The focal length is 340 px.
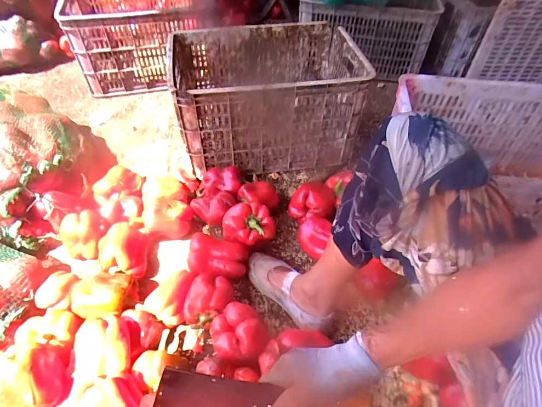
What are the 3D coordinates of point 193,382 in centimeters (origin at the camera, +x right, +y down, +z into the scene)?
(-8.9, 20.6, 39.4)

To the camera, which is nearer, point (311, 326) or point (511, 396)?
point (511, 396)

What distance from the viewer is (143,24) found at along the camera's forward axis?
1.163 metres

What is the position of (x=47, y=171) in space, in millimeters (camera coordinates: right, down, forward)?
(-536, -76, 819)

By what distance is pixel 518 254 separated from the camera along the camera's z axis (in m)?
0.347

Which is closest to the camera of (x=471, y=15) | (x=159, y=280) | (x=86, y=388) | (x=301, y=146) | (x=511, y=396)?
(x=511, y=396)

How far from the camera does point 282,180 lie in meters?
1.039

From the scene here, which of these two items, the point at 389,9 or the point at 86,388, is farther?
the point at 389,9

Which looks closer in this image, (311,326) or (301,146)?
(311,326)

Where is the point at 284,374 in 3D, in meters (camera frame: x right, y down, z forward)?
(0.015, 0.201, 0.399)

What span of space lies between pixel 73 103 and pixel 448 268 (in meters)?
1.351

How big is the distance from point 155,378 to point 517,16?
4.770 ft

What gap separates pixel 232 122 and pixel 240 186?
0.171m

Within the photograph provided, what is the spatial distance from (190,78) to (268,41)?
27.4 cm

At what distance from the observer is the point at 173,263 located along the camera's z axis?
0.838 metres

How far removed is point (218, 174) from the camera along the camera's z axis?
920 millimetres

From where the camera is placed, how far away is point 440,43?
4.422ft

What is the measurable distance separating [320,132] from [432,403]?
697 mm

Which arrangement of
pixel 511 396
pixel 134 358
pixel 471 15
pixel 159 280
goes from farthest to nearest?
pixel 471 15 → pixel 159 280 → pixel 134 358 → pixel 511 396

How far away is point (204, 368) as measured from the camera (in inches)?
21.67

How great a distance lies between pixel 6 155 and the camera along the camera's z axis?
2.507 feet

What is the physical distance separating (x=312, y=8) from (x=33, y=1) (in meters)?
1.084

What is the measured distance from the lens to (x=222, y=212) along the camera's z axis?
856mm
